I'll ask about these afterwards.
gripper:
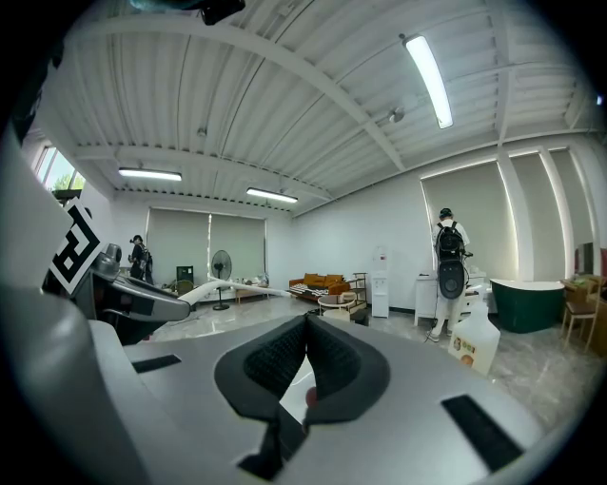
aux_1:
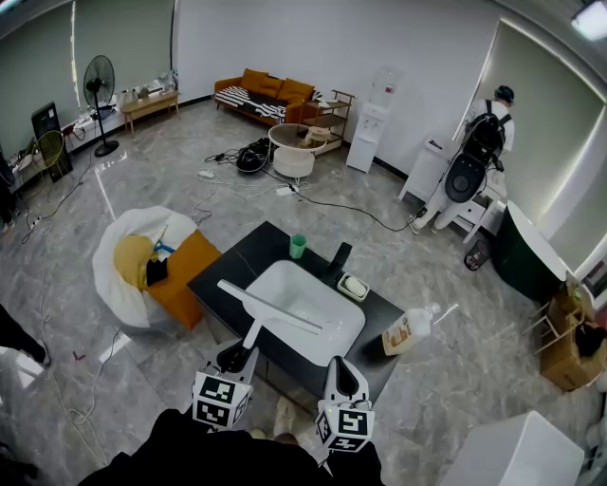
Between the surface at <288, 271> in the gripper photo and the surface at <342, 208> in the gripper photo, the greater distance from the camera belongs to the surface at <288, 271> in the gripper photo.
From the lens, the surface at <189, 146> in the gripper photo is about 183 cm away.
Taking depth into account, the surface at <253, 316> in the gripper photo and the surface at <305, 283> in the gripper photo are 202 cm apart.
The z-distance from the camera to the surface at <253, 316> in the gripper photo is 292 cm.
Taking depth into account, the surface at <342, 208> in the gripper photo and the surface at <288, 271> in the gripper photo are 290 cm apart.
